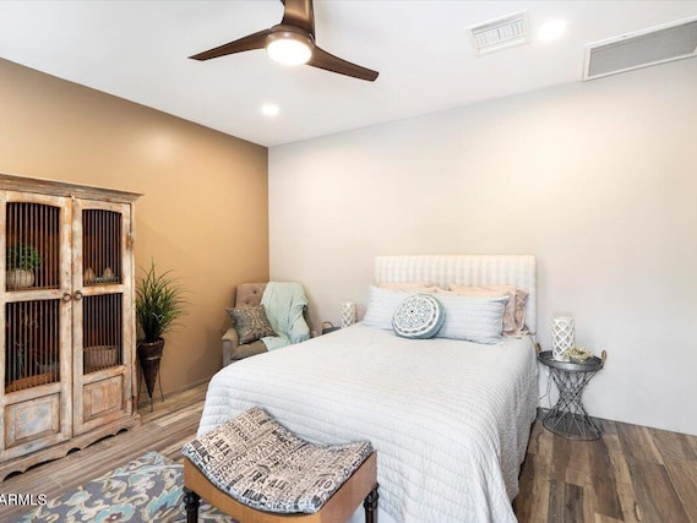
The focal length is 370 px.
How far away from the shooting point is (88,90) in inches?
116

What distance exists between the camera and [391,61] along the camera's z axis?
103 inches

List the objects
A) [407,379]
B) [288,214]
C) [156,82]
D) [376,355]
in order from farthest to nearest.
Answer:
[288,214] > [156,82] > [376,355] > [407,379]

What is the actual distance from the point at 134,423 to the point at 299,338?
1533 millimetres

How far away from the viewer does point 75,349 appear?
253 cm

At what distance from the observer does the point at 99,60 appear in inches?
101

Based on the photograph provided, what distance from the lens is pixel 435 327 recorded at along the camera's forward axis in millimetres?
2715

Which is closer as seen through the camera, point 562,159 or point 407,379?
point 407,379

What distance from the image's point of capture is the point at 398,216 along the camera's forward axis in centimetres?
376

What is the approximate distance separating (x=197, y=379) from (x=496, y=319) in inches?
118

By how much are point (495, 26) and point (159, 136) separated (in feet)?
9.64

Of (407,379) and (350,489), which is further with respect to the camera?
(407,379)

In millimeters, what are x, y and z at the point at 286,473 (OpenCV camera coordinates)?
(-245, 832, 1449)

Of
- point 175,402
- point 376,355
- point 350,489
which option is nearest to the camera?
point 350,489

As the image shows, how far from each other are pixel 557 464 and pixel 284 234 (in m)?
3.45

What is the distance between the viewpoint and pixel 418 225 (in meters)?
3.65

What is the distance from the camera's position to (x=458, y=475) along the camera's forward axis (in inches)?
53.8

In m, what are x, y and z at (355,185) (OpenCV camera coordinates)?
(0.08, -0.83, 4.01)

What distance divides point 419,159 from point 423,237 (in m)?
0.76

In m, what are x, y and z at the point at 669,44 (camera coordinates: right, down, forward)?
(2.09, -1.41, 2.38)

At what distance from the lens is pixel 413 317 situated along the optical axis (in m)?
2.81

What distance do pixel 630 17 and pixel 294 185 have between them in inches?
129

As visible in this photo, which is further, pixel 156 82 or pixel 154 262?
pixel 154 262
